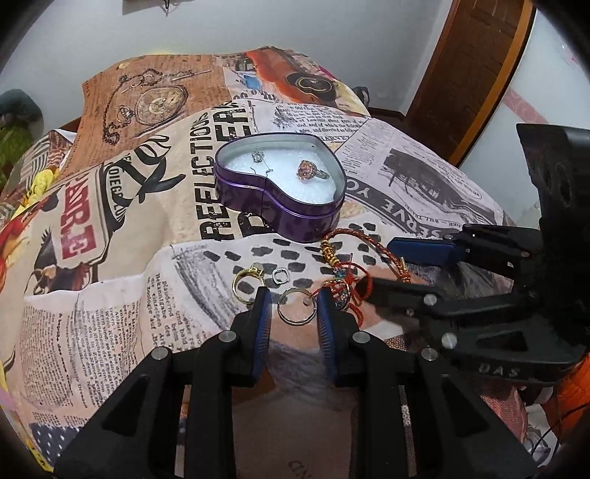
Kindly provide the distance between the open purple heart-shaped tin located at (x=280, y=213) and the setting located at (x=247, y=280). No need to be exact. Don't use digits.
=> five centimetres
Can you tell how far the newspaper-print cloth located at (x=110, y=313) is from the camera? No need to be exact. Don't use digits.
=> ten centimetres
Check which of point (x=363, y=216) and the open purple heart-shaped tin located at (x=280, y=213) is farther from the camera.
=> point (x=363, y=216)
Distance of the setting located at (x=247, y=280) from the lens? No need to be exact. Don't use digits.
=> thirteen centimetres
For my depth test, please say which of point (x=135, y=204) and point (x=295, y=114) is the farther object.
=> point (x=295, y=114)
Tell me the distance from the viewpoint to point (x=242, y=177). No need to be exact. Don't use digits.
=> fourteen centimetres
